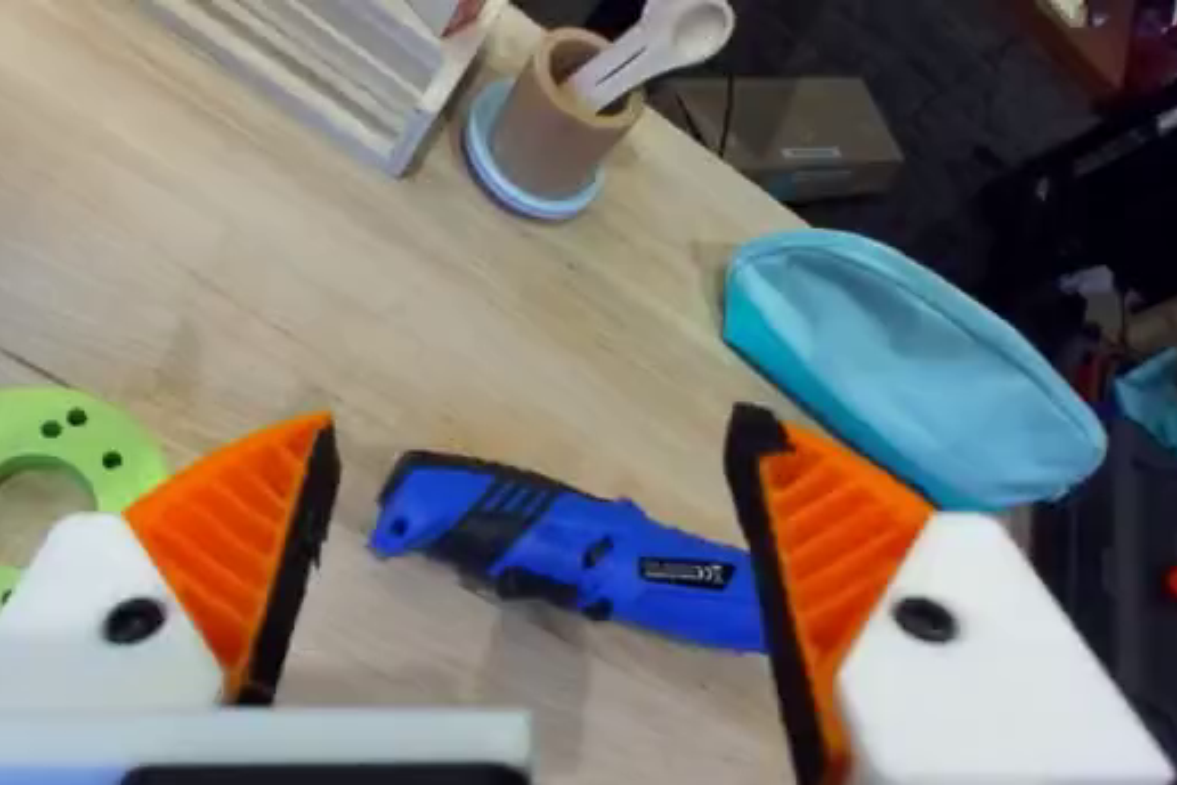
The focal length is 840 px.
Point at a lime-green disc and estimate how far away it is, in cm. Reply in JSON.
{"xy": [14, 430], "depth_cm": 27.7}
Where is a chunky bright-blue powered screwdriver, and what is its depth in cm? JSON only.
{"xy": [562, 546], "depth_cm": 33.5}
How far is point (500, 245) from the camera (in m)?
0.418
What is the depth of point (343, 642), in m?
0.322
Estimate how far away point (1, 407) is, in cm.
27.8
